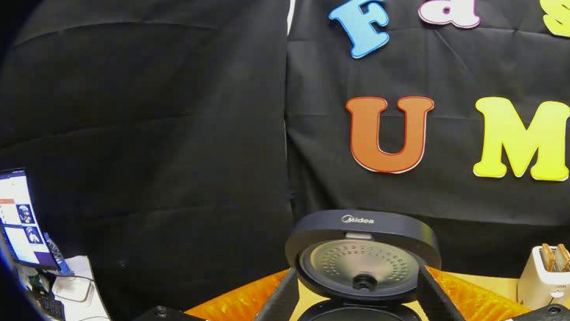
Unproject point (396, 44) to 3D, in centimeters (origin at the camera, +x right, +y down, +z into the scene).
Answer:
(37.1, -49.0, 75.1)

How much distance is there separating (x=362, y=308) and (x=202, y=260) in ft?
2.227

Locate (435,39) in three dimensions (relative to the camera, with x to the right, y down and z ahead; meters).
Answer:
(0.482, -0.494, 0.656)

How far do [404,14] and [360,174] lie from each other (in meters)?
0.723

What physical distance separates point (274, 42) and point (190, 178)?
0.674m

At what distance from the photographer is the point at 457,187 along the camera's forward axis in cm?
67.0

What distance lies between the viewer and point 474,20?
54.7cm

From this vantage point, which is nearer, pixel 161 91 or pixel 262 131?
pixel 161 91

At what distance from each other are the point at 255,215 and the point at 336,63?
74.6 centimetres

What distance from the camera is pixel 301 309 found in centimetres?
55.4

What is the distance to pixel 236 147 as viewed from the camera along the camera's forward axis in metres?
0.914

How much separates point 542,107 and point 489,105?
0.192 metres

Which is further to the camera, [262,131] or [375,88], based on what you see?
[262,131]

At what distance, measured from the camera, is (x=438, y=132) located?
27.54 inches

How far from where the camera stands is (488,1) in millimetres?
489

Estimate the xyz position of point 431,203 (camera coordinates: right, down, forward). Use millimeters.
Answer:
(485, 168, 724)

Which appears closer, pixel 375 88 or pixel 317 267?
pixel 317 267

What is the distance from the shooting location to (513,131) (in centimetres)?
53.0

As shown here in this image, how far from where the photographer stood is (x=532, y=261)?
0.349 m

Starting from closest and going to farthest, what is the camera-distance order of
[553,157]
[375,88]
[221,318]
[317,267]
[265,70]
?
[221,318]
[317,267]
[553,157]
[375,88]
[265,70]

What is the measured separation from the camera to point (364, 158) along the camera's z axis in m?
0.867

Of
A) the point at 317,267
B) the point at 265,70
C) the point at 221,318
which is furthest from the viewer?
the point at 265,70

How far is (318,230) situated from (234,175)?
66.9 cm
